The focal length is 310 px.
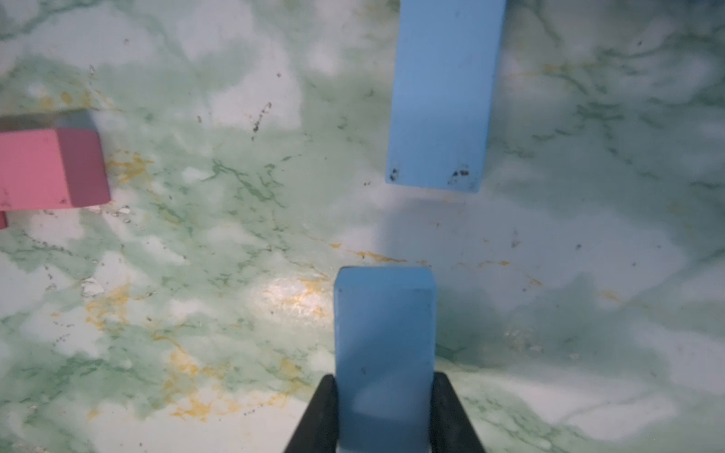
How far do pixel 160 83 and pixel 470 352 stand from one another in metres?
0.154

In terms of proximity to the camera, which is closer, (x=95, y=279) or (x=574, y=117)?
(x=574, y=117)

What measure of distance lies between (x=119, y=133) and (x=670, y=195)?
202 millimetres

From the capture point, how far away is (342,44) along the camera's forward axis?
105 millimetres

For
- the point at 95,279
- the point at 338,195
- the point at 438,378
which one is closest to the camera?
the point at 438,378

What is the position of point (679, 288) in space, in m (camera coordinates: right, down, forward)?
(0.106, 0.019, 0.099)

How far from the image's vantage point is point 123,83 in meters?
0.123

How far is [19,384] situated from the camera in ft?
0.553

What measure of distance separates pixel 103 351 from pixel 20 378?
58mm

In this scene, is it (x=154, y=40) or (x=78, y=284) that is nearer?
(x=154, y=40)

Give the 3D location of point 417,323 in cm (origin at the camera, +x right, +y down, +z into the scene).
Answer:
(1.5, 2.4, 8.1)

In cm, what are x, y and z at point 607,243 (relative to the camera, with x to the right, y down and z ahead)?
(8.2, 0.5, 10.1)

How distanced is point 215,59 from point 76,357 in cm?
15.2

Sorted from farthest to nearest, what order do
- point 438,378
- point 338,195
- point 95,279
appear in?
point 95,279 → point 338,195 → point 438,378

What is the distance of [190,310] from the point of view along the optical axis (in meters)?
0.138

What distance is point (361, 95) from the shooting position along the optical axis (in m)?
0.107

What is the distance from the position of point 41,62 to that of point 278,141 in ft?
0.349

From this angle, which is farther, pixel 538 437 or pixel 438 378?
pixel 538 437

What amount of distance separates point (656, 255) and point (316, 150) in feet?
0.395

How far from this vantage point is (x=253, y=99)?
4.51 inches

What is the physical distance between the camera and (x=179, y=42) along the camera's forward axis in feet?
0.380

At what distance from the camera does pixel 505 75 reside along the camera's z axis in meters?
0.097

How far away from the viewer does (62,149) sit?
4.61 inches
